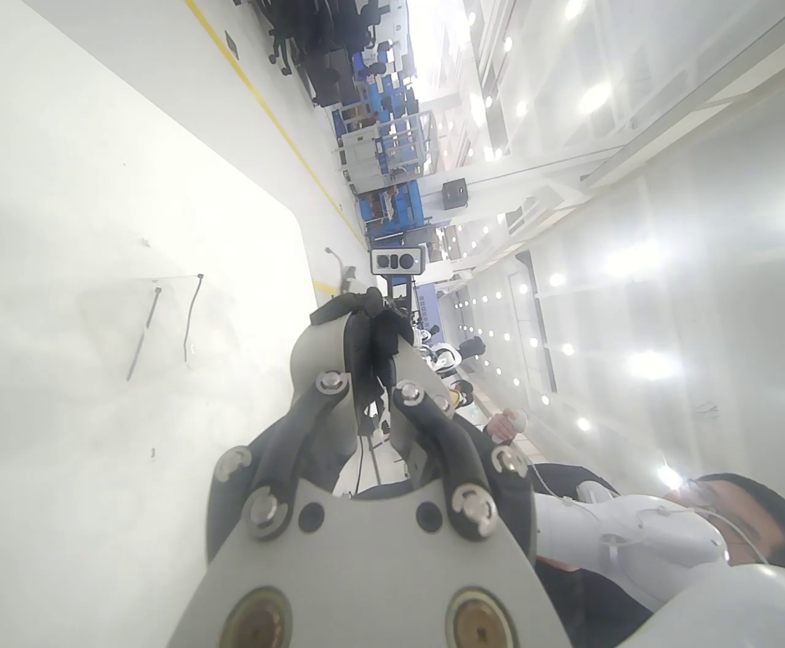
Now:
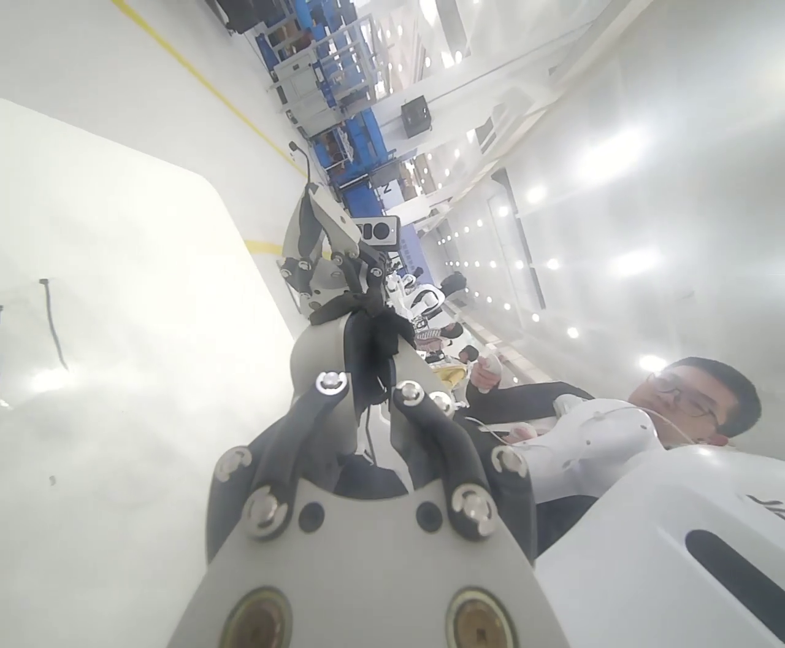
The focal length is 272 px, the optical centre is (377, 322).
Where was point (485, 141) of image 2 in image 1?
[513, 225]
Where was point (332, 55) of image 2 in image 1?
[392, 135]
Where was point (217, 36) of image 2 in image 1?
[303, 106]
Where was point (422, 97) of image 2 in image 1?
[463, 179]
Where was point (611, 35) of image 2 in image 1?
[638, 161]
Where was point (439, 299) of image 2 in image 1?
[456, 360]
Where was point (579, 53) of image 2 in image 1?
[608, 170]
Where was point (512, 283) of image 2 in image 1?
[524, 359]
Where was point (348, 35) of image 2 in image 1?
[408, 122]
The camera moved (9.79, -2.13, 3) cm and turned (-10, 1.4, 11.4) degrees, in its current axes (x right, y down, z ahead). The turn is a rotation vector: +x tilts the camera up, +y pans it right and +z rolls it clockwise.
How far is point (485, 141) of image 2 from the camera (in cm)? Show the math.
Same point in image 1: (513, 225)
Lens distortion: small
With the camera's turn undone = (513, 225) rotated by (10, -1.4, -11.4) degrees = (488, 142)
Shift in x = 488 - 485 = 3 px, too small to triangulate
Depth by eye: about 538.8 cm
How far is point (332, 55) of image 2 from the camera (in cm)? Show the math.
Same point in image 1: (392, 135)
Lens distortion: small
With the camera's turn undone = (392, 135) rotated by (10, -1.4, -11.4) degrees = (339, 56)
Shift in x = 339 - 332 = 7 px, too small to triangulate
Depth by eye: about 405.3 cm
